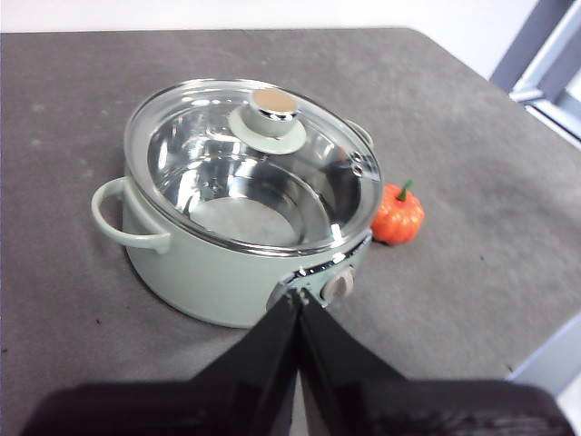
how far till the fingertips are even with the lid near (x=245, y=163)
Close to 14.5 in.
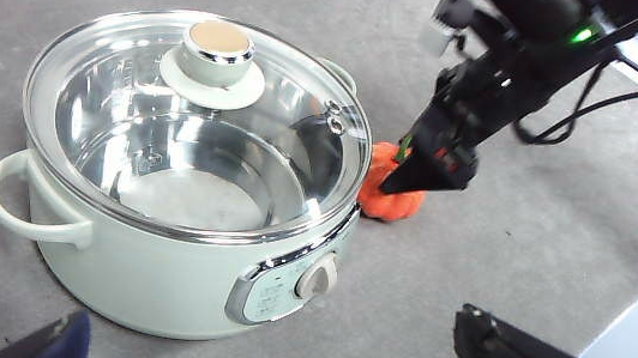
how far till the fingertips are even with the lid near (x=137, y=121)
Close to 13.6 in.
